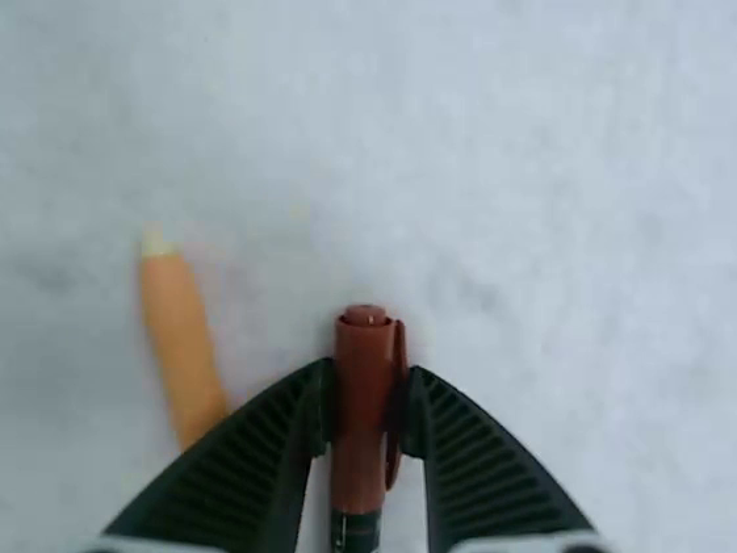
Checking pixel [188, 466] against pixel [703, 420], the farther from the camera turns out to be pixel [703, 420].
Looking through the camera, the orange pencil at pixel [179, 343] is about 13.6 centimeters away.
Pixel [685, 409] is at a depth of 14.3 centimeters.
